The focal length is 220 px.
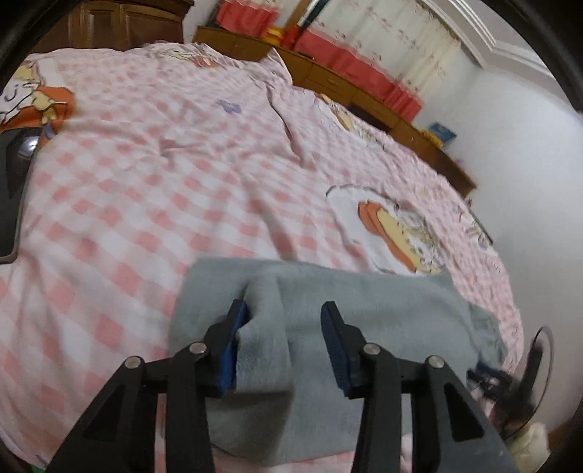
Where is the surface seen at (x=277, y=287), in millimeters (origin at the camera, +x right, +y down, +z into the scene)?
(-3, 27, 151)

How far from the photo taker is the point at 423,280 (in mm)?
251

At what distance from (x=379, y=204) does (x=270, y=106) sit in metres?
0.359

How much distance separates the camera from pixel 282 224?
22.0cm

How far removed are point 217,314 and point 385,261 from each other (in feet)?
0.751

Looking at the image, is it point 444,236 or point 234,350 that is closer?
point 234,350

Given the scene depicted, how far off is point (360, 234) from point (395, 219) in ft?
0.579

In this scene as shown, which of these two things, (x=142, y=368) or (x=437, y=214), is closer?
(x=142, y=368)

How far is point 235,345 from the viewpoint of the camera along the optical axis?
92 mm

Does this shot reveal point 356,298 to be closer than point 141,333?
No

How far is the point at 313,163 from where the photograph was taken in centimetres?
37.3

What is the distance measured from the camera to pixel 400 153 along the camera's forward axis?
796 mm

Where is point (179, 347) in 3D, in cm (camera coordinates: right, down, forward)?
(-5.8, 5.6, 10.7)

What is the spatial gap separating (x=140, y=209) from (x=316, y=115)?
0.584 m

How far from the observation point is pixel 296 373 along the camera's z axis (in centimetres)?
12.2

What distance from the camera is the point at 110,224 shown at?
0.395ft

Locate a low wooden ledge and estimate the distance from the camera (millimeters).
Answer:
(364,95), 1786 millimeters

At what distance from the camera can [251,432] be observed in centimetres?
9.0
